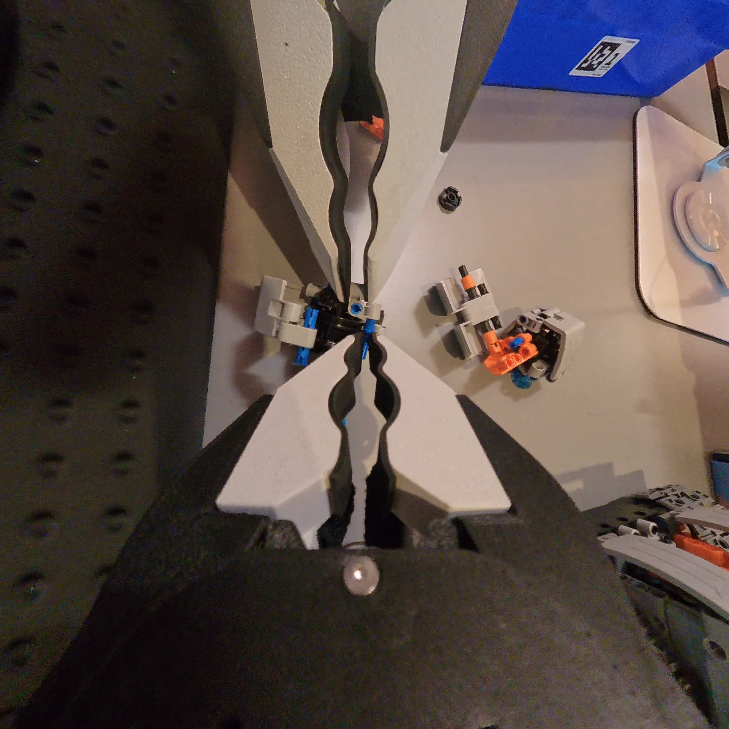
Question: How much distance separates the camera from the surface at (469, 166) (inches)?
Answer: 9.2 in.

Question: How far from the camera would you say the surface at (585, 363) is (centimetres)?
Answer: 23.9 cm.

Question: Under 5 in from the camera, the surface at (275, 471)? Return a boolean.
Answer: True

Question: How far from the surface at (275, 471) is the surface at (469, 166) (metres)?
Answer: 0.259 m.

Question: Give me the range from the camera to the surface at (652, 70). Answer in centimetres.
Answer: 27.5 cm.

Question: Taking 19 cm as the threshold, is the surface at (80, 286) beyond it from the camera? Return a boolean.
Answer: False

